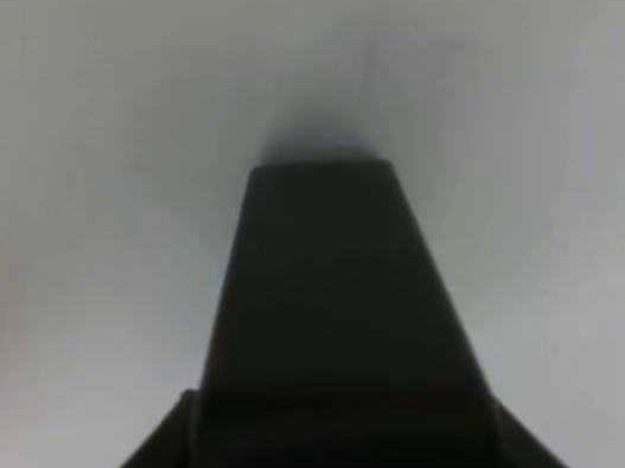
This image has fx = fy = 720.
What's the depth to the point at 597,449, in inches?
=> approximately 8.3 in
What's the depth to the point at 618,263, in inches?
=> approximately 7.4 in
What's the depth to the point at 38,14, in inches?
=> approximately 6.2 in
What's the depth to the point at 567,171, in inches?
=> approximately 7.0 in
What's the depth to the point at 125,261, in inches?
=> approximately 7.2 in
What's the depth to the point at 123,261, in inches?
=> approximately 7.2 in
